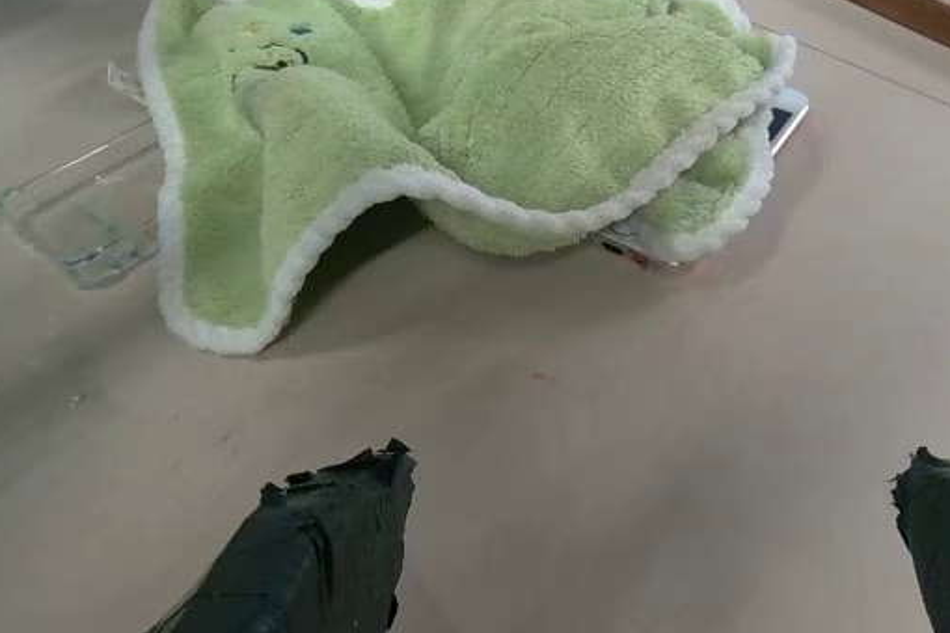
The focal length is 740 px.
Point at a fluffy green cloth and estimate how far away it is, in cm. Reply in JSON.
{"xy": [541, 108], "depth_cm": 22.6}
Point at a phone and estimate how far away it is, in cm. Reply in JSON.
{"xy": [798, 103], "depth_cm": 28.0}
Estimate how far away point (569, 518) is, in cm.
19.4
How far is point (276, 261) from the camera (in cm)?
22.0
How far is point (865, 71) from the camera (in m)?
0.29
